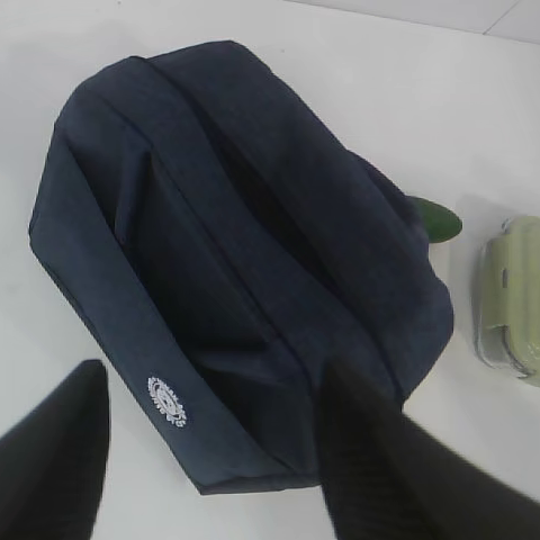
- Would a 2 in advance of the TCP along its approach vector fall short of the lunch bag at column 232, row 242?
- Yes
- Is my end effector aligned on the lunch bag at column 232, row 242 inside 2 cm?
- Yes
